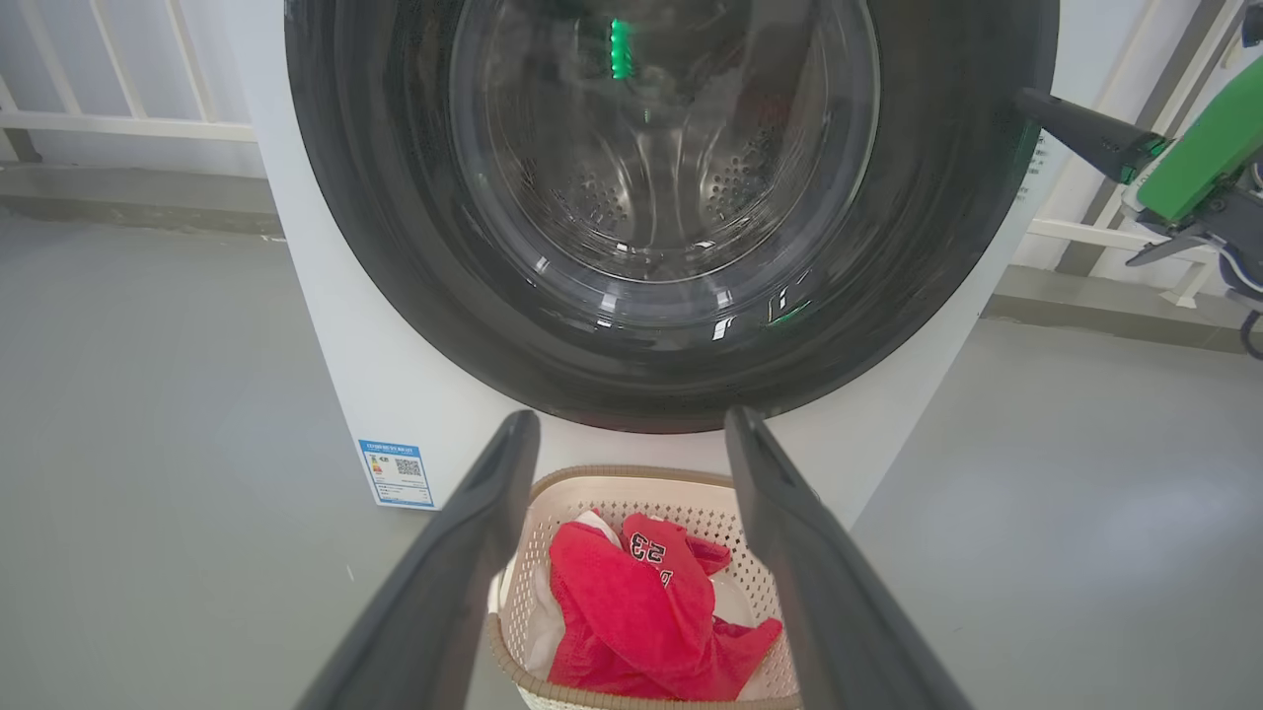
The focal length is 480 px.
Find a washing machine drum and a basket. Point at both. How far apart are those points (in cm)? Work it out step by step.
Washing machine drum: at (668, 193), depth: about 41.5 cm
Basket: at (686, 496), depth: about 54.9 cm
Difference across the image: about 29.6 cm
Depth difference = 54.9 - 41.5 = 13.4 cm
Distance = sqrt(difference across the image^2 + depth difference^2) = sqrt(29.6^2 + 13.4^2) = 32.5 cm
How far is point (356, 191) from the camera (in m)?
0.340
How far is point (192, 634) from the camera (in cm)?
48.5
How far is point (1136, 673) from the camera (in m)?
0.549
